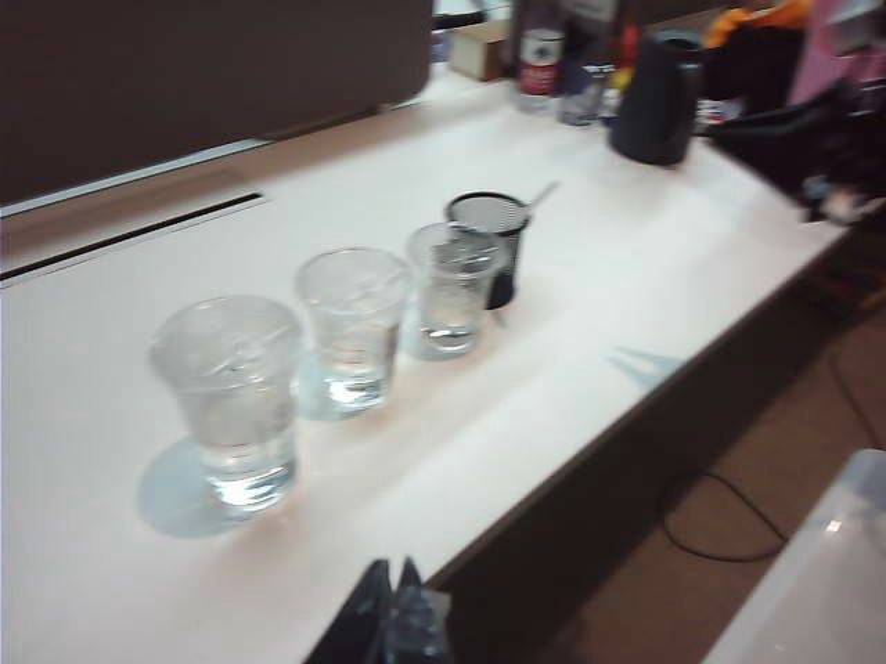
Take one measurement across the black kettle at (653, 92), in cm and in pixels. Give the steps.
Physical size ≈ 10.2 cm
Edge pixels: (631, 85), (695, 107)
Size in the image = √((695 - 631)² + (107 - 85)²) = 68 px
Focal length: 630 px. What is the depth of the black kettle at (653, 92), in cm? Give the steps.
Depth = focal length × physical size / size in the image = 630 × 10.2 / 68 = 94.5 cm
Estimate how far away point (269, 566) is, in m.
0.450
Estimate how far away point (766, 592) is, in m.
0.469
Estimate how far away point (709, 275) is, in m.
0.778
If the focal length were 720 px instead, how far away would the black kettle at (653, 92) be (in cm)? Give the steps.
Depth = focal length × physical size / size in the image = 720 × 10.2 / 68 = 108.0 cm
